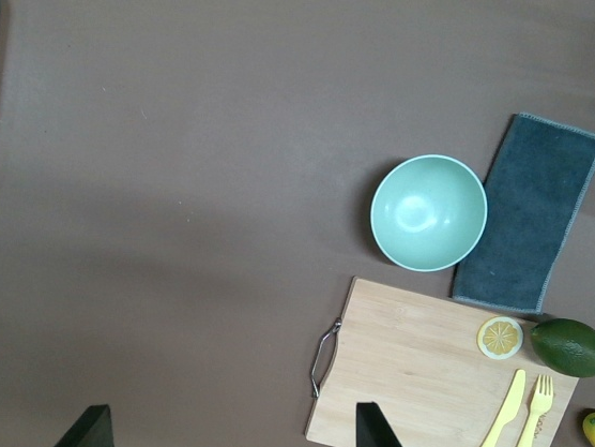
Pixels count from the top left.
The lemon slice near (x=501, y=337) measures six centimetres across.
